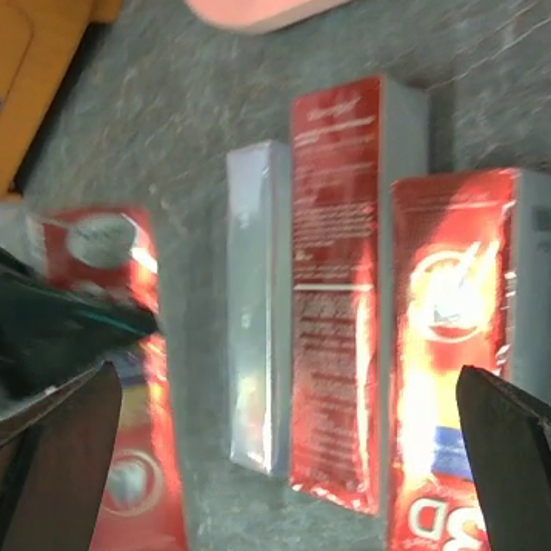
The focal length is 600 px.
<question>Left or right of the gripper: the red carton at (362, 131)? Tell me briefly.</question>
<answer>Pretty sure it's right.</answer>
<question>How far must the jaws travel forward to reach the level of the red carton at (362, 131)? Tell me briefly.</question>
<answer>Around 146 mm forward.</answer>
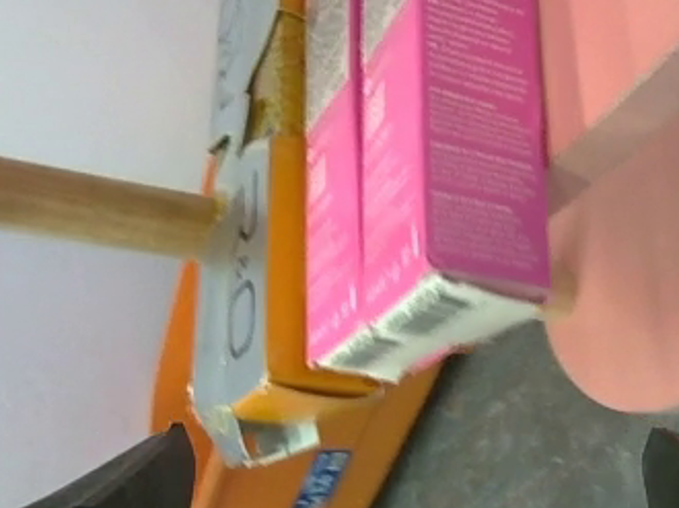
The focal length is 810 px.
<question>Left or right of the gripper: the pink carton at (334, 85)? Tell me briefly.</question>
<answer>Pretty sure it's left.</answer>
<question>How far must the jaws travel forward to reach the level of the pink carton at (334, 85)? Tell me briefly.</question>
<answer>Around 125 mm forward.</answer>
